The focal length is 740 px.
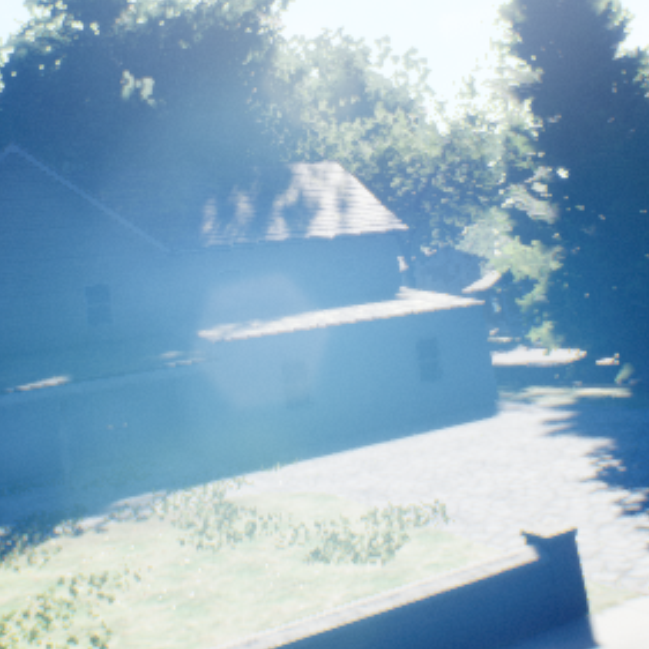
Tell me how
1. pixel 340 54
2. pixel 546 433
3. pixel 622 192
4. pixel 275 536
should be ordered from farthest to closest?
pixel 340 54
pixel 622 192
pixel 546 433
pixel 275 536

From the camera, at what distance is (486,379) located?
27.2m

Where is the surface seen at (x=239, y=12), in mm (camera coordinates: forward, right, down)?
(42245, -5217, -19048)

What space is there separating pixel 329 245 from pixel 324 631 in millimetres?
23547

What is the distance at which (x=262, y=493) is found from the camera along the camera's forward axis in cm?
1766

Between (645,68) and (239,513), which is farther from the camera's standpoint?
(645,68)

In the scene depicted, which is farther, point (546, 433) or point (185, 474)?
point (185, 474)

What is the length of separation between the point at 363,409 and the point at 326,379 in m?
1.63

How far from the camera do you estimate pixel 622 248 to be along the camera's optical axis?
23612mm

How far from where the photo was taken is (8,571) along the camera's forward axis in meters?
14.1

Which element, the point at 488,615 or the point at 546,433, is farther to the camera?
the point at 546,433

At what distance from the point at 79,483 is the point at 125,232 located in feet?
30.0

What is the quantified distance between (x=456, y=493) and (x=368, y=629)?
7689 millimetres

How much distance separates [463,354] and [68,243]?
14521mm

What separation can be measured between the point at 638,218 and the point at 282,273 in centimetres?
1323

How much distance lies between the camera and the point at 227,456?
75.2 ft

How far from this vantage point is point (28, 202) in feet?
83.1

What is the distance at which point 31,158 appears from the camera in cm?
2501

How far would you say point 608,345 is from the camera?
76.3 feet

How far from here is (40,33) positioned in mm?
46033

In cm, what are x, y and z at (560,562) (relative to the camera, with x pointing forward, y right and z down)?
(888, 256, 250)

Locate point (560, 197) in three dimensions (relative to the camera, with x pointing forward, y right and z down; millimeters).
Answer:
(24302, 7715, -4306)

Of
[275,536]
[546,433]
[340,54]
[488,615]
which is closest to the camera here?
[488,615]
